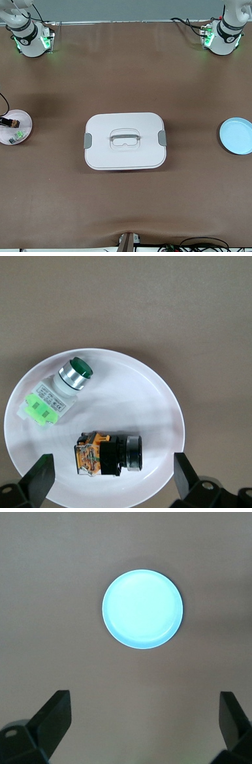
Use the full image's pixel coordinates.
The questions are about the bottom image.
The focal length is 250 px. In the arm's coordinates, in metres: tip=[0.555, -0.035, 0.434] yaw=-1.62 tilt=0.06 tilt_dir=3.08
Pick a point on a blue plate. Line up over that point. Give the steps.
Blue plate: at (142, 609)
Where the gripper would land: (156, 609)
Offset right in the image ≈ -0.033 m
Offset up in the image ≈ 0.000 m
Image right, in the arm's axes = (cos(yaw), sin(yaw)) = (cos(-1.62), sin(-1.62)) = (-0.049, -0.999)
Image up, in the arm's axes = (-sin(yaw), cos(yaw)) = (0.999, -0.049)
Move = offset right × image right + offset up × image up = -0.033 × (-0.049, -0.999) + 0.000 × (0.999, -0.049) = (0.002, 0.033) m
Goal = tip + move = (0.555, -0.035) + (0.002, 0.033) = (0.557, -0.002) m
Distance to move = √(0.002² + 0.033²) = 0.033 m
Already lined up (within 0.02 m)? 0.033 ≥ 0.02, so no
